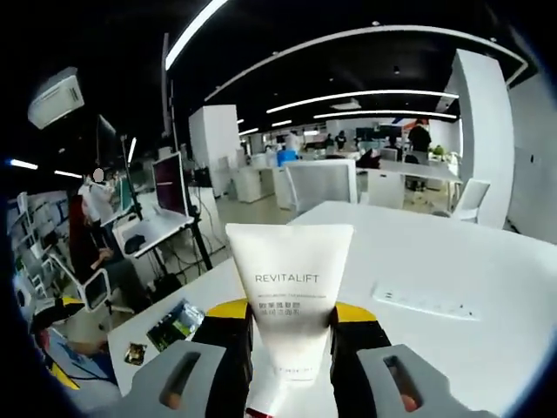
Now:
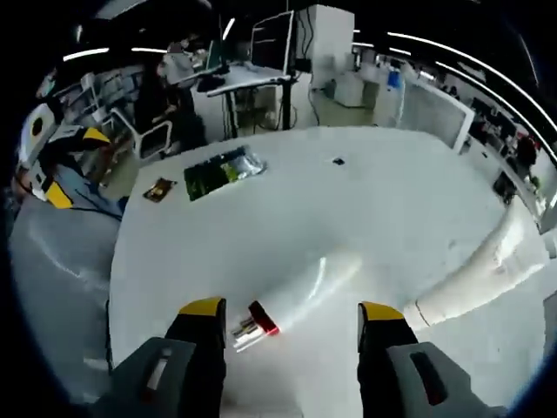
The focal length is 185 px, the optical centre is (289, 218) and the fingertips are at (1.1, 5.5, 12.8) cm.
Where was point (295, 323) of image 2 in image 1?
[279, 410]
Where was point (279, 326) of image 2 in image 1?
[270, 414]
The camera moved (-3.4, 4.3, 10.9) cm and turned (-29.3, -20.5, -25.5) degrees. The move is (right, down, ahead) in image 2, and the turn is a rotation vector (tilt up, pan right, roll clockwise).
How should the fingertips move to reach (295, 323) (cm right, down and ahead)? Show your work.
Match in image 1: (279, 410)
Lens distortion: too large to triangulate
Depth by eye ≈ 17.5 cm
Right of the camera ≈ 0.6 cm
Down from the camera ≈ 11.2 cm
From the fingertips = (right, down, depth) − fingertips = (0.6, 11.2, 17.5) − (1.1, 5.5, 12.8) = (-0.5, 5.7, 4.7) cm
Between the fingers? no
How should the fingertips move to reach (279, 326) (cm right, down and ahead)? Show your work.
Match in image 1: (270, 414)
Lens distortion: too large to triangulate
Depth by eye ≈ 14.4 cm
Right of the camera ≈ -0.9 cm
Down from the camera ≈ 9.7 cm
From the fingertips = (right, down, depth) − fingertips = (-0.9, 9.7, 14.4) − (1.1, 5.5, 12.8) = (-2.0, 4.2, 1.6) cm
Between the fingers? no
